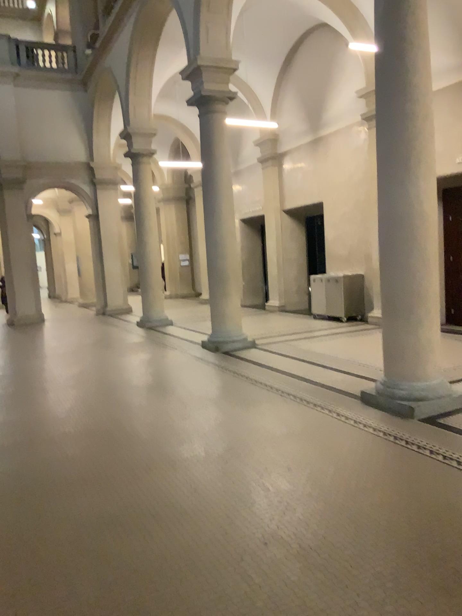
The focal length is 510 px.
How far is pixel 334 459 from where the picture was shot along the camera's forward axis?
3.81 metres

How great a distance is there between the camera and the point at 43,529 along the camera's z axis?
3.06 metres

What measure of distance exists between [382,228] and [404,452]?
2.07m

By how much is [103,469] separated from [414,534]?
2.24m

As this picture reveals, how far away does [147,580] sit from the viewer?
2.52m

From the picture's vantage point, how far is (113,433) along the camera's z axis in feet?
15.1

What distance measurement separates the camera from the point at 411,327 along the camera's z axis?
15.9 ft

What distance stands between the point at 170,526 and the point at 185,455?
3.46ft

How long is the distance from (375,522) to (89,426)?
9.46 ft

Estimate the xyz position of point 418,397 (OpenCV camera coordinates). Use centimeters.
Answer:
(175, 89, 473)

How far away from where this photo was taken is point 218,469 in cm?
375

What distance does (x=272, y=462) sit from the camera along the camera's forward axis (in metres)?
3.83

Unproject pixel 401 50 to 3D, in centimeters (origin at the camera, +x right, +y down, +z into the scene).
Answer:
(154, -225, 460)

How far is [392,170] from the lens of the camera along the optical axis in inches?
186

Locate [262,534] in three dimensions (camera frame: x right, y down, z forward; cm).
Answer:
(18, 130, 286)

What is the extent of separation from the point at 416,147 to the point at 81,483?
4.02 m

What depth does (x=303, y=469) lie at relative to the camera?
3674 mm
